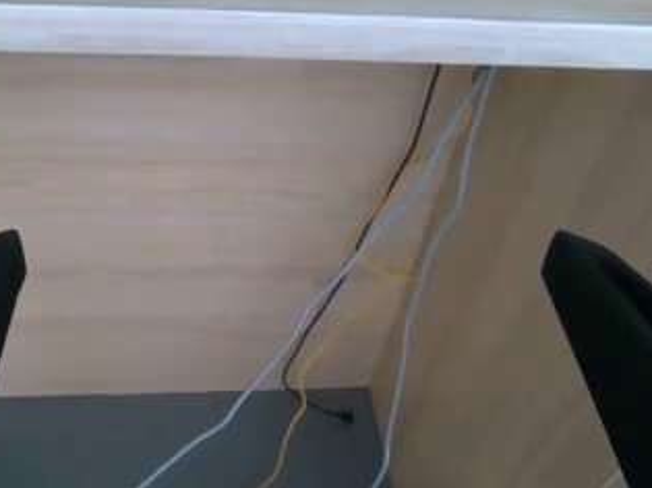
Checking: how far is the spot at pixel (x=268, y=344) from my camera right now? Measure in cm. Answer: Around 112.1 cm
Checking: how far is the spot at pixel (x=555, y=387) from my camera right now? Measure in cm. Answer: Around 70.4 cm
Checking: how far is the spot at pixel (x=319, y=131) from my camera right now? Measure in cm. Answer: Around 85.9 cm
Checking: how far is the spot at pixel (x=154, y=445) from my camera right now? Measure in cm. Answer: Around 109.5 cm
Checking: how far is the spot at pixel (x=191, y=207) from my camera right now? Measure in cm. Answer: Around 91.0 cm
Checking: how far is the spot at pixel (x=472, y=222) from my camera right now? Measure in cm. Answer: Around 86.7 cm
